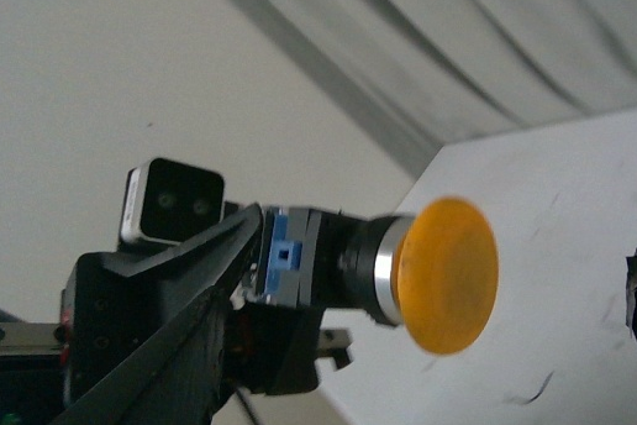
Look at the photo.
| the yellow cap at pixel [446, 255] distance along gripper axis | 1.9 cm |
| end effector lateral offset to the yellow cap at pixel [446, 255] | 1.2 cm to the right |
